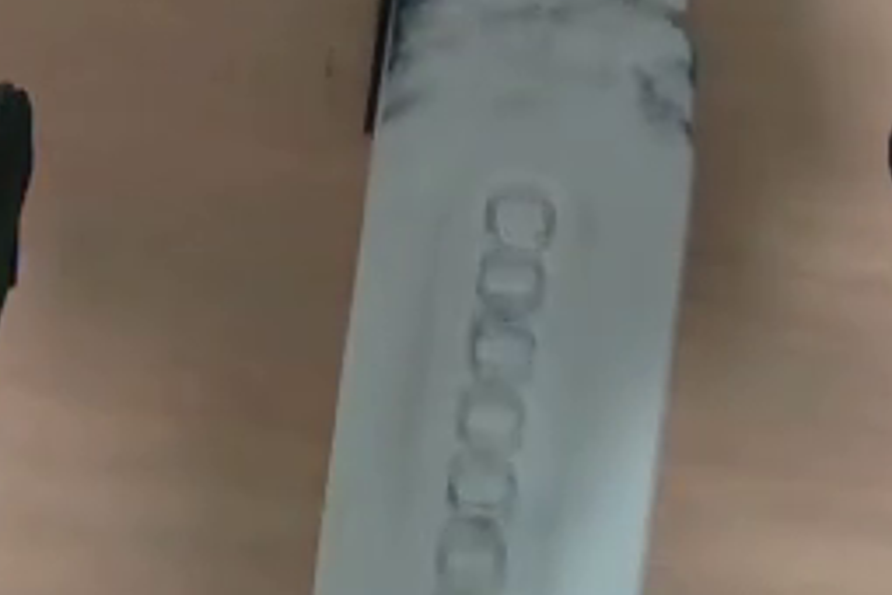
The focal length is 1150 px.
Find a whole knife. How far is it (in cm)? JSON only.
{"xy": [512, 330], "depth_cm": 16.0}
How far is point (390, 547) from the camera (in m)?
0.157
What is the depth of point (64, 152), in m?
0.176
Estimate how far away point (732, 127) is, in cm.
18.0
